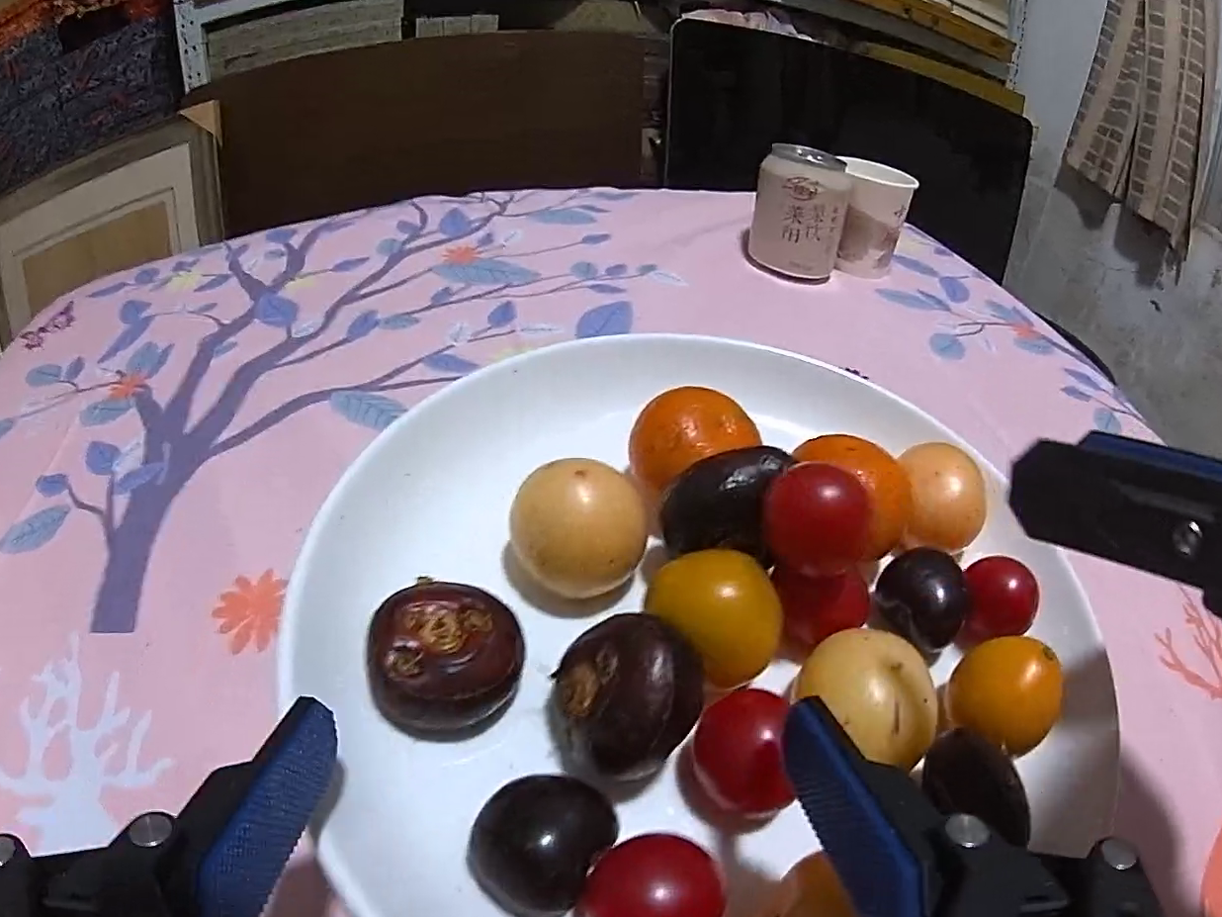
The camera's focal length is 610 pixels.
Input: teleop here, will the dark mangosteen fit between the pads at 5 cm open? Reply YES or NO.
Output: YES
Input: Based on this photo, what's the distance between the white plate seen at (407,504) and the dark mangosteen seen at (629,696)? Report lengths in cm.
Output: 10.1 cm
